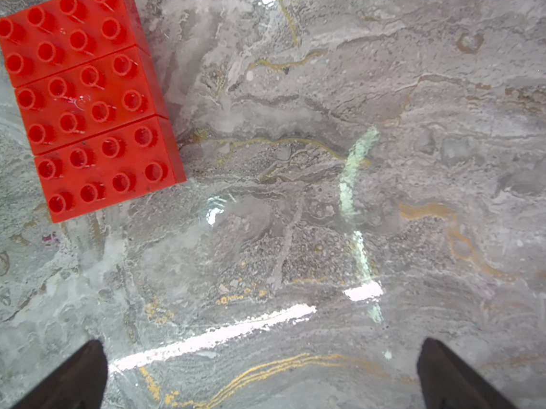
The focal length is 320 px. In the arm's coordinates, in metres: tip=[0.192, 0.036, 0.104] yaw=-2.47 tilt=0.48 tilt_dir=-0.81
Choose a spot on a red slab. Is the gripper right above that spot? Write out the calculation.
Red slab: pixel (81, 26)
Going straight down, the gripper lands at: (268, 269)
Gap right in the picture: about -0.090 m
Gap up in the picture: about 0.117 m
Picture right, in the arm's axes = (cos(yaw), sin(yaw)) = (cos(-2.47), sin(-2.47)) = (-0.783, -0.622)
Picture up, in the arm's axes = (-sin(yaw), cos(yaw)) = (0.622, -0.783)
Move = gap right * picture right + gap up * picture up = -0.090 * (-0.783, -0.622) + 0.117 * (0.622, -0.783) = (0.143, -0.036) m
Target = tip + move = (0.192, 0.036) + (0.143, -0.036) = (0.335, 0.000) m
Distance to move = sqrt(0.143^2 + (-0.036)^2) = 0.147 m
Lined up (within 0.02 m)? 0.147 >= 0.02, so no
